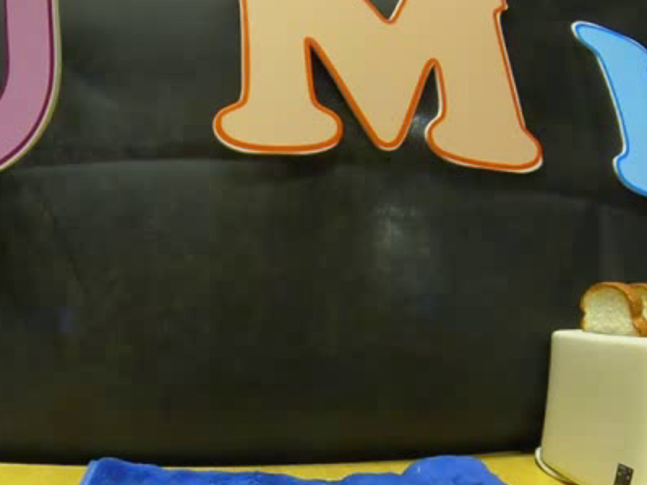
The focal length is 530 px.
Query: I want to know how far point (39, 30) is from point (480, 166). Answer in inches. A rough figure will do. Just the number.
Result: 17
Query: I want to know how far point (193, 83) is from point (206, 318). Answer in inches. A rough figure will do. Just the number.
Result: 10
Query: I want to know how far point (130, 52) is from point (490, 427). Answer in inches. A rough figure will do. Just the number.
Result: 22
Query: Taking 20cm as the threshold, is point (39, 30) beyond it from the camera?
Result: yep
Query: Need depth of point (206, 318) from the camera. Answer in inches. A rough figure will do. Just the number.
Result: 18
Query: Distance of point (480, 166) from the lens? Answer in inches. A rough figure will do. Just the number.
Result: 20
